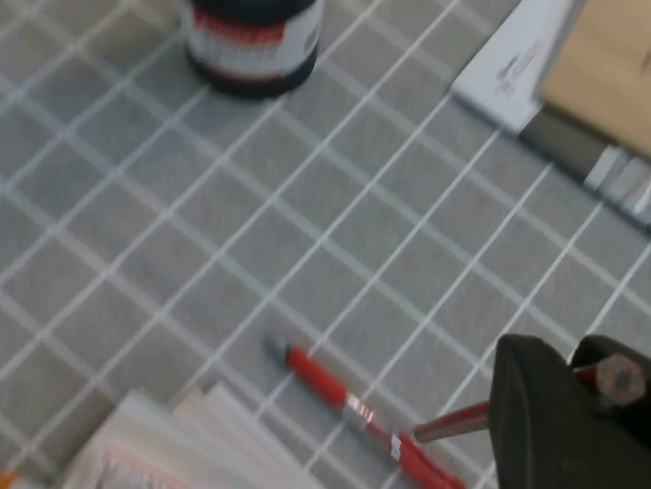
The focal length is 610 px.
Operator: Next, the distance between the spot at (x=163, y=213) and the spot at (x=559, y=283). Answer in cm.
Robot: 23.8 cm
Operator: Please tell me the depth of the spot at (x=55, y=196) as seen from the camera. Answer in cm.
Robot: 35.6 cm
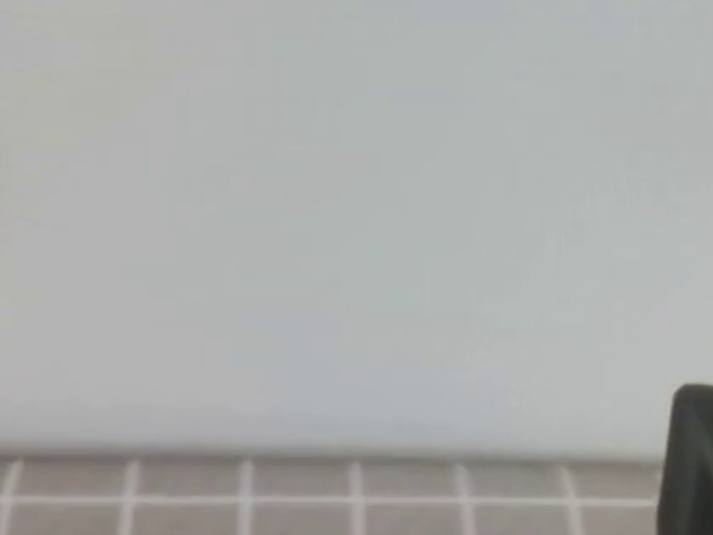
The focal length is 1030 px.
Operator: Next, the distance between the spot at (x=31, y=472) and the spot at (x=362, y=147). Answer in cm.
Robot: 21.1 cm
Operator: Please tell me the depth of the spot at (x=215, y=377) as seen from the camera. Answer in cm.
Robot: 43.9 cm
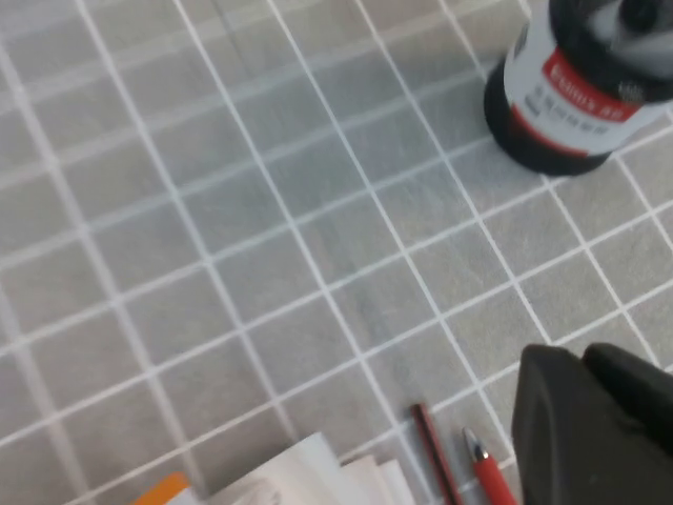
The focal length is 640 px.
Operator: Next, the distance between the spot at (x=393, y=95) and the spot at (x=514, y=223). Answer in cm.
Robot: 9.8 cm
Operator: Please tell me the depth of the spot at (x=393, y=95) as seen from the camera. Answer in cm.
Robot: 35.8 cm
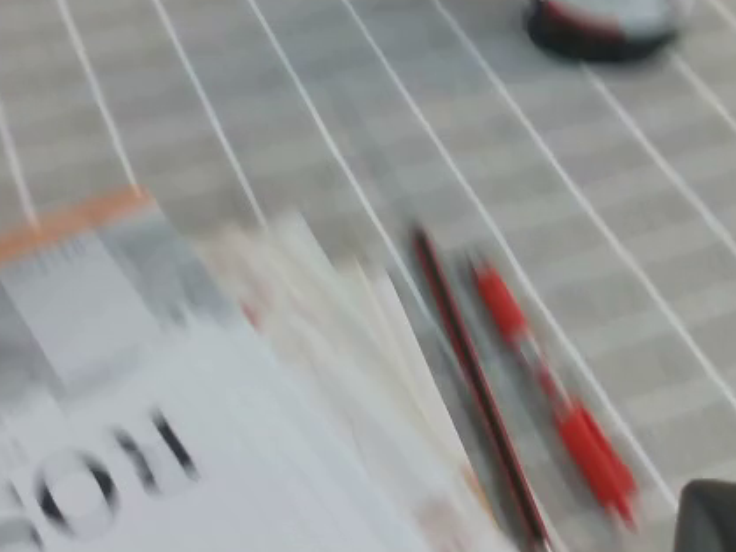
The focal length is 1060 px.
Operator: Next, the distance between the spot at (x=689, y=46) and the spot at (x=423, y=484). Answer in cm.
Robot: 31.8 cm
Operator: Please tell me the depth of the spot at (x=423, y=484) as seen from the camera. Answer in cm.
Robot: 34.7 cm
